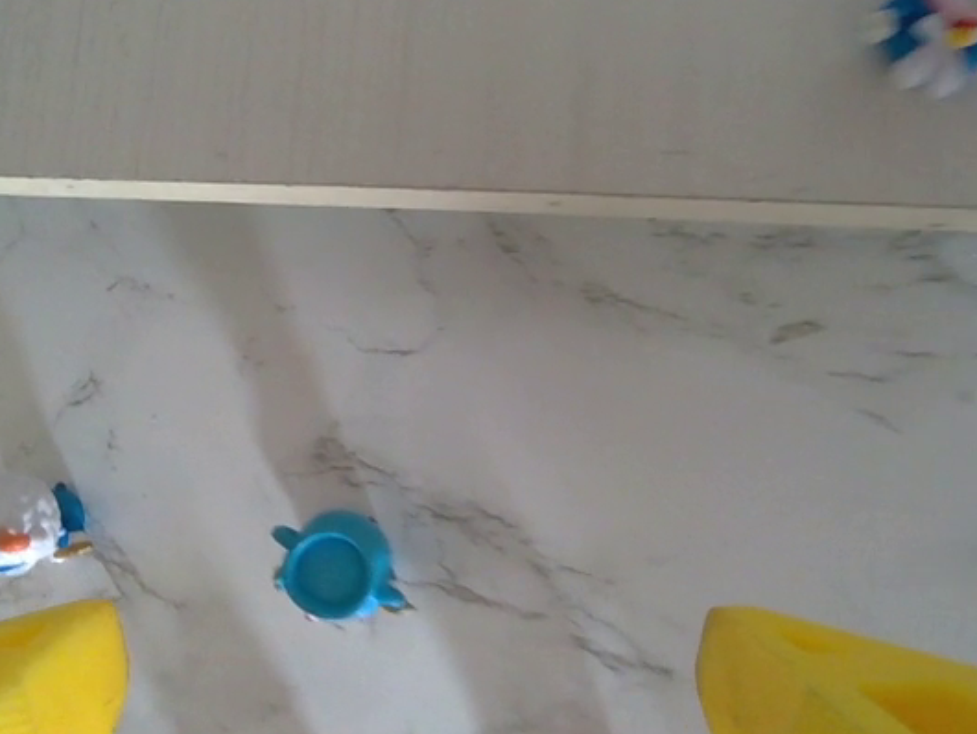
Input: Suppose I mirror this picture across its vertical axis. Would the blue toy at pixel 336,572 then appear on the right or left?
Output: right
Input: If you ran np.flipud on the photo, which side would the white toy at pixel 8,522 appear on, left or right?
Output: left
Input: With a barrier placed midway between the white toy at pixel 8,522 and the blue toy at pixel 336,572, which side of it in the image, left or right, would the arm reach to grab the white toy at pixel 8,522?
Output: left
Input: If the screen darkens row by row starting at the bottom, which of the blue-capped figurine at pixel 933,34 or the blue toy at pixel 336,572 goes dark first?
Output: the blue toy
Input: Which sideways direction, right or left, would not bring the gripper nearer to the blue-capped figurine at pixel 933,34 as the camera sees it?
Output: left
